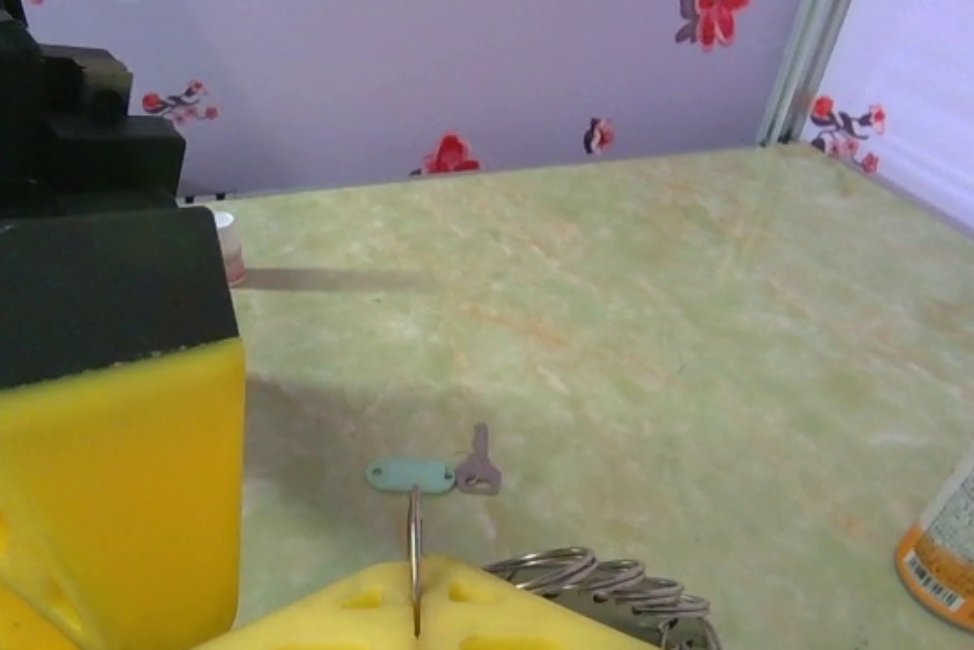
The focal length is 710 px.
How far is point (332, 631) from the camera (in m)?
0.072
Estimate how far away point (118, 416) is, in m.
0.081
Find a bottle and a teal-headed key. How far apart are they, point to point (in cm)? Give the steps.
Bottle: at (935, 549), depth ≈ 31.6 cm
Teal-headed key: at (390, 473), depth ≈ 39.0 cm
Difference in the image plane ≈ 25.0 cm
Depth difference = 39.0 - 31.6 = 7.4 cm
Total distance = √(difference in the image plane² + depth difference²) = √(25.0² + 7.4²) = 26.1 cm
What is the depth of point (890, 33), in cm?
69.3
